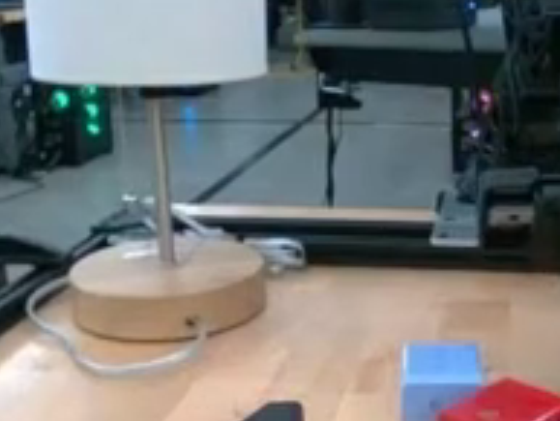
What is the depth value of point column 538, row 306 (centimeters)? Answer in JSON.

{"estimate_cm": 66.3}

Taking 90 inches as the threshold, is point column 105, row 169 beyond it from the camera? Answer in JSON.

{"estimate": true}

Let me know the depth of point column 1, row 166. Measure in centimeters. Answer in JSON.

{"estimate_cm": 513.5}

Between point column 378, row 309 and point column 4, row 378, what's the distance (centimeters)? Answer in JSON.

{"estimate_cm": 25.5}

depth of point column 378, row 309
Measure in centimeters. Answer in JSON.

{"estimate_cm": 67.6}

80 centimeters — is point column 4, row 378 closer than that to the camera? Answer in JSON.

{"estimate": true}

